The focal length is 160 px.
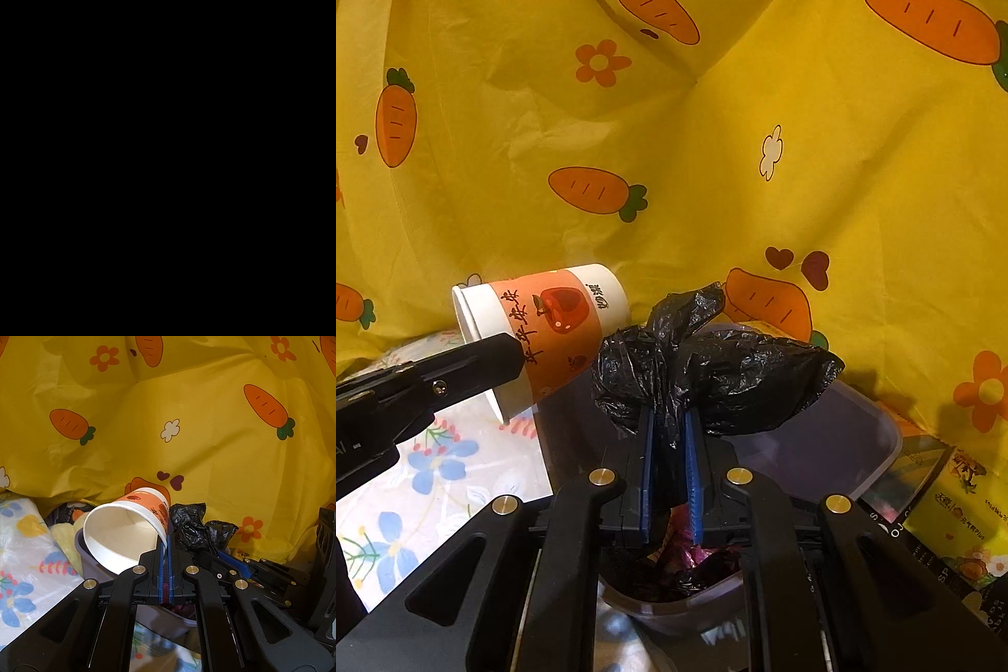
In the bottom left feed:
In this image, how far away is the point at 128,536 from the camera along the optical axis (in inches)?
6.31

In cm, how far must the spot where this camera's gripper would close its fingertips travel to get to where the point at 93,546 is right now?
6.8

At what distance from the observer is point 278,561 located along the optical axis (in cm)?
34.7

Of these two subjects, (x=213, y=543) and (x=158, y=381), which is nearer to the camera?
(x=213, y=543)

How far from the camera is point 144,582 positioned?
0.248 ft

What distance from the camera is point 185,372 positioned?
32.7cm

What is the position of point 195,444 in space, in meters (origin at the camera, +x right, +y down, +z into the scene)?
(0.073, -0.154, 0.389)

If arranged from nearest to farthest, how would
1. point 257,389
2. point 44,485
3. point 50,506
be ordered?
point 257,389 → point 44,485 → point 50,506

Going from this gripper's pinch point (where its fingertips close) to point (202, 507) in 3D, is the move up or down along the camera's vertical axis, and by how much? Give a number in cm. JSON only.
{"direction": "up", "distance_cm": 2.7}

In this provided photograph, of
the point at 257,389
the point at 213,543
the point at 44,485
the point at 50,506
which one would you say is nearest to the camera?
the point at 213,543

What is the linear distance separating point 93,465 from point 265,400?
0.56 m

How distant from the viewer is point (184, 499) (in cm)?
47.5

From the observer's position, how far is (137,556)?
0.15 m

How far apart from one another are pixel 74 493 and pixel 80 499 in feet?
0.12

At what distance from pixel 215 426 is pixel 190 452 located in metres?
0.10

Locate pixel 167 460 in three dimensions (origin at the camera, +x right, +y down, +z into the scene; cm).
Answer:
(0.0, -12.1, 42.3)

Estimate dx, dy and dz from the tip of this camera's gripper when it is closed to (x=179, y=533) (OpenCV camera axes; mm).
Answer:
(14, -1, 36)

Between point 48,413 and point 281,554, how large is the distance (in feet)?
2.45

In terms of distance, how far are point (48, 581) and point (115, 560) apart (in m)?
0.17

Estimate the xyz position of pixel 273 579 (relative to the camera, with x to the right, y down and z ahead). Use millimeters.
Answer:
(109, 79, 121)

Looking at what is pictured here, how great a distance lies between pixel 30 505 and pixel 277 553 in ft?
2.21

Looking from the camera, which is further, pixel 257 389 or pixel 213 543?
pixel 257 389

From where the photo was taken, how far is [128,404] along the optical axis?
424 millimetres

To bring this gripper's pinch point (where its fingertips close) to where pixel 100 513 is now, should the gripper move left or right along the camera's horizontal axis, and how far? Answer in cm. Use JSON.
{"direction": "left", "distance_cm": 5.4}

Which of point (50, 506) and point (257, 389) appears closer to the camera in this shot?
point (257, 389)

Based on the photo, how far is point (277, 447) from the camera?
30.4cm

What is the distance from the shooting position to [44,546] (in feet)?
0.77
